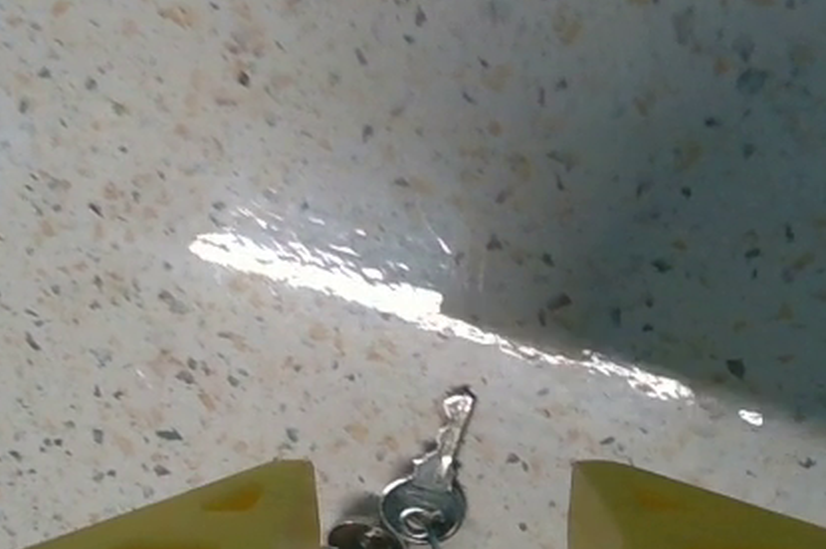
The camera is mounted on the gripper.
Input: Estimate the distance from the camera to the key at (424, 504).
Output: around 0.131 m
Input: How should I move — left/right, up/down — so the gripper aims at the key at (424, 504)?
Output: 0.003 m to the left, 0.030 m down
